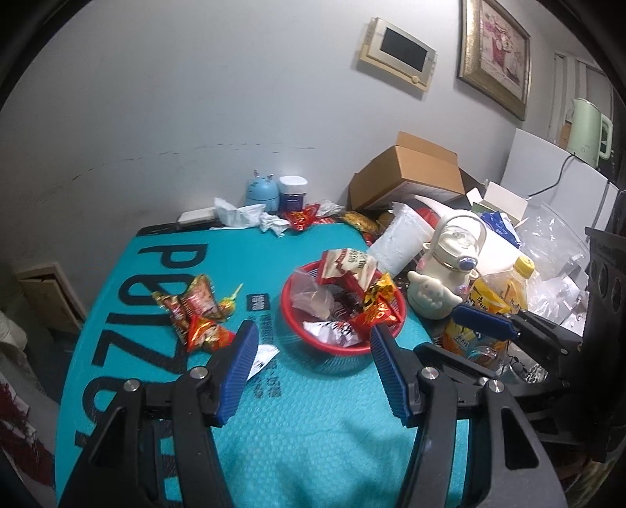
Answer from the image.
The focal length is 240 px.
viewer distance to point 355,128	57.4 centimetres
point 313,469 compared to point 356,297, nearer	point 313,469
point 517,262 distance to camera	22.5 centimetres
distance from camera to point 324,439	22.6 centimetres
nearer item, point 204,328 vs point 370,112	point 204,328
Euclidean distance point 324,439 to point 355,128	68.0 centimetres
